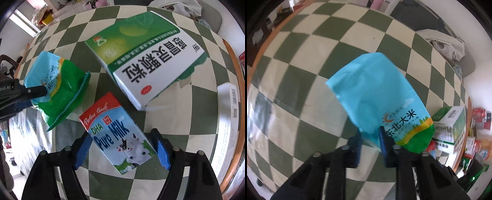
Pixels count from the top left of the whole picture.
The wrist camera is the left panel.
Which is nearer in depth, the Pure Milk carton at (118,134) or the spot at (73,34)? Pure Milk carton at (118,134)
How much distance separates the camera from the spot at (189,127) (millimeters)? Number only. 114
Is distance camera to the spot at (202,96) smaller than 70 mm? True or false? False.
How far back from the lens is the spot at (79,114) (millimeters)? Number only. 135
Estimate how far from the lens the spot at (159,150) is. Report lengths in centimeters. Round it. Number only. 8
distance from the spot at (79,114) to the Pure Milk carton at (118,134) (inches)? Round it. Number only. 3
